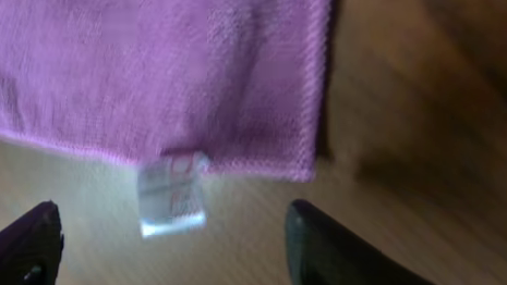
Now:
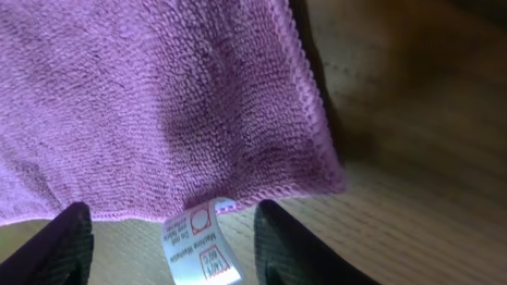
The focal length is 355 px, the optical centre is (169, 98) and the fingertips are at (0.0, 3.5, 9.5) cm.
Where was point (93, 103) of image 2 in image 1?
[103, 33]
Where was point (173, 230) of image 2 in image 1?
[151, 167]
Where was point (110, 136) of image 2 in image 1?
[106, 71]
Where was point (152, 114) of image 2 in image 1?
[159, 63]
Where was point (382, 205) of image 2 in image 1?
[336, 200]
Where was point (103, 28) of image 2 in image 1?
out of view
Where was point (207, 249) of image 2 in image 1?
[182, 191]
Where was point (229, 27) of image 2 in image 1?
[271, 3]
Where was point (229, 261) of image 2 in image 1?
[200, 206]
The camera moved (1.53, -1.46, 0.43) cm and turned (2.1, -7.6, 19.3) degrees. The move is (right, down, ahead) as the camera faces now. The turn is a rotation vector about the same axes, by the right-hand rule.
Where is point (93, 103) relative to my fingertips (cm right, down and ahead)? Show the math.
Same point in image 1: (103, 33)
Lens distortion: small
Corrected for the turn = (103, 33) rotated by (-2.1, 7.6, -19.3) degrees = (135, 64)
Disparity in x = 135 - 93 = 42 px
Pixels from centre = 135 - 169 = -34 px
Depth = (focal length * move right - pixels from centre * move ahead) / disparity = (355 * 1.53 - (-34) * 0.43) / 42 = (543.15 - (-14.62)) / 42 = 557.77 / 42 = 13.3 cm
Right of the camera = (x - centre x) * depth / focal length = (93 - 169) * 13.3 / 355 = -2.8 cm
Down from the camera = (y - centre y) * depth / focal length = (103 - 98) * 13.3 / 355 = 0.2 cm
From the fingertips = (right, down, depth) - fingertips = (-2.8, 0.2, 13.3) - (0.0, 3.5, 9.5) = (-2.8, -3.3, 3.8) cm
Is that point where the fingertips would close? no
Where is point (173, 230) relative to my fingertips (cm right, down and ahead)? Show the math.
Same point in image 1: (151, 167)
Lens distortion: small
Corrected for the turn = (151, 167) rotated by (-2.1, 7.6, -19.3) degrees = (224, 175)
Disparity in y = 175 - 230 = -55 px
Pixels from centre = 175 - 98 = 77 px
Depth = (focal length * move down - pixels from centre * move ahead) / disparity = (355 * (-1.46) - 77 * 0.43) / (-55) = (-518.3 - 33.11) / (-55) = -551.41 / (-55) = 10.0 cm
Right of the camera = (x - centre x) * depth / focal length = (173 - 169) * 10.0 / 355 = 0.1 cm
Down from the camera = (y - centre y) * depth / focal length = (230 - 98) * 10.0 / 355 = 3.7 cm
From the fingertips = (right, down, depth) - fingertips = (0.1, 3.7, 10.0) - (0.0, 3.5, 9.5) = (0.1, 0.2, 0.5) cm
Is that point where the fingertips would close? yes
